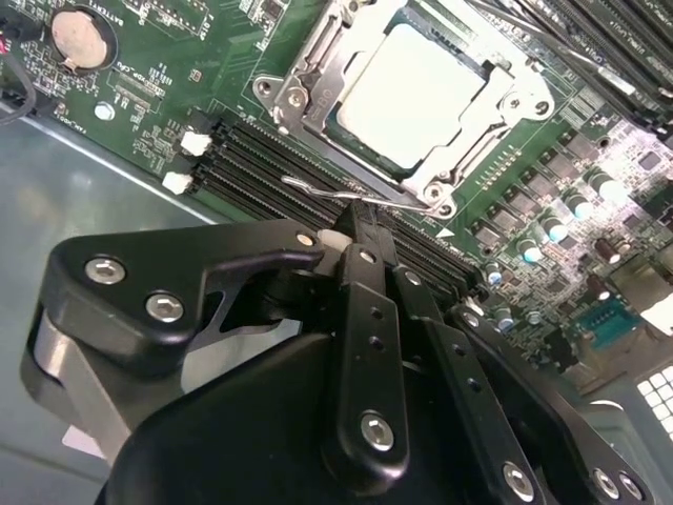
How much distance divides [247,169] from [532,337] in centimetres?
17.6

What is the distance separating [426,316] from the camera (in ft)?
0.35

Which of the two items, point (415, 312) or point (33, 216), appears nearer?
point (415, 312)

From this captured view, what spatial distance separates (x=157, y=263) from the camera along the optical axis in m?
0.08

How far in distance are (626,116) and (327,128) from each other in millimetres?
117

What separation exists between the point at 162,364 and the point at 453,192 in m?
0.15

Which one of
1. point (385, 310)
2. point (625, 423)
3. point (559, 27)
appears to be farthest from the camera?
point (625, 423)

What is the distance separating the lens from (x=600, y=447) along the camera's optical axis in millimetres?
87

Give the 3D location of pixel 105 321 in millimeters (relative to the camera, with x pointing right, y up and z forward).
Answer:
(-35, -11, 64)

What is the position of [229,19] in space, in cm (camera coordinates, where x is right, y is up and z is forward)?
(-3.8, 8.5, 15.2)

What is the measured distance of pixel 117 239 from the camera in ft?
0.26

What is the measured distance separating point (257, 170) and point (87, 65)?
7.5cm

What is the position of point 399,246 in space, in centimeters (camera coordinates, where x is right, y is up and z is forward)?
(3.1, 0.2, 19.9)

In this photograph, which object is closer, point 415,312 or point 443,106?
point 415,312

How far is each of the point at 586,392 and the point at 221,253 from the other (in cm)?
20.5

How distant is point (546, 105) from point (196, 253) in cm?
14.8

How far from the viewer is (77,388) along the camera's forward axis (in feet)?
0.23

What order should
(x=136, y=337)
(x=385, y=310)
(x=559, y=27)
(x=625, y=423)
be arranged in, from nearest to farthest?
(x=136, y=337), (x=385, y=310), (x=559, y=27), (x=625, y=423)

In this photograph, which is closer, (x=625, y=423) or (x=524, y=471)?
(x=524, y=471)

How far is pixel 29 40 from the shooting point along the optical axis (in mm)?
155

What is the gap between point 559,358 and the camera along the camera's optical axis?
0.709ft

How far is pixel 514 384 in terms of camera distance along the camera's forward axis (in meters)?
0.10

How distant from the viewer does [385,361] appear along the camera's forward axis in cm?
7.9
